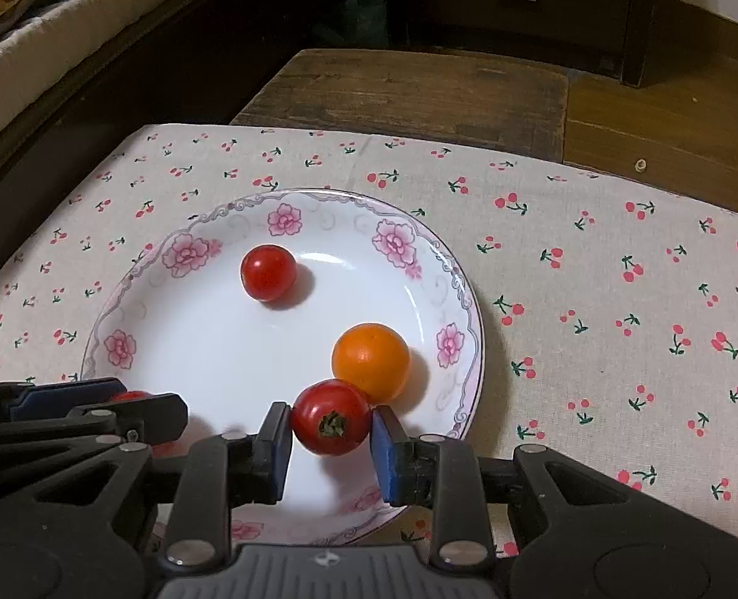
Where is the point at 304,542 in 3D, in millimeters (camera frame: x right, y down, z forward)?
(-21, 83, 143)

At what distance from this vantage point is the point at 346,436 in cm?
13.5

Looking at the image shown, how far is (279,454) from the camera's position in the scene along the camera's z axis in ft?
0.348

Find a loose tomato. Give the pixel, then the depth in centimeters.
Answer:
[268,274], 22.1 centimeters

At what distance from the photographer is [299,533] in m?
0.152

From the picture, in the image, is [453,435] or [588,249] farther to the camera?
[588,249]

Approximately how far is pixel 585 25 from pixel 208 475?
3.138 feet

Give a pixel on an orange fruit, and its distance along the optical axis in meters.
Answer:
(370, 362), 0.179 meters

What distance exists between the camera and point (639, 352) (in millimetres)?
199

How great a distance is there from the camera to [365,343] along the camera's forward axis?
7.17 inches

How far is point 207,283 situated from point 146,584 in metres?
0.210

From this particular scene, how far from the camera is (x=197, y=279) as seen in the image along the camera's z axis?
240 millimetres

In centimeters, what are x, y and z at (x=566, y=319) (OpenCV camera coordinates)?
(9.8, 1.0, 21.5)

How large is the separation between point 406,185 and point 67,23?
0.322m

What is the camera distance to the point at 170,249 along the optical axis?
23.4 cm

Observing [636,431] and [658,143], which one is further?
[658,143]

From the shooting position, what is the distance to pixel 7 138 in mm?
279

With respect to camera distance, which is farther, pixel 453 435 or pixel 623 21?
pixel 623 21

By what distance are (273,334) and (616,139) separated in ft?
2.371
